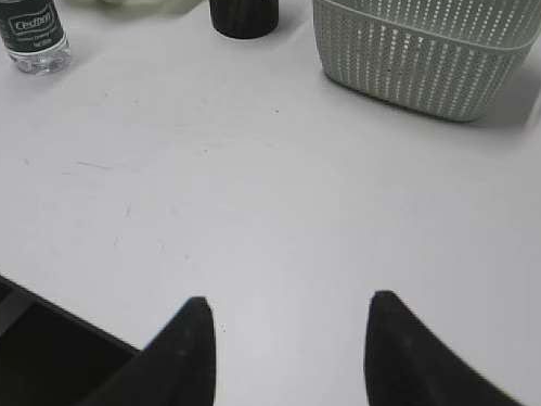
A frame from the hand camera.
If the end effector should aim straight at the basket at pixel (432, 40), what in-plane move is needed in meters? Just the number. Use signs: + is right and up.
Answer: 0.125, 0.028
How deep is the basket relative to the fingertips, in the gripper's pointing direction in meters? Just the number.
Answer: 0.377
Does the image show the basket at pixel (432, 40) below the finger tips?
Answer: no
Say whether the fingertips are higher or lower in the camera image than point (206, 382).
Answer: higher
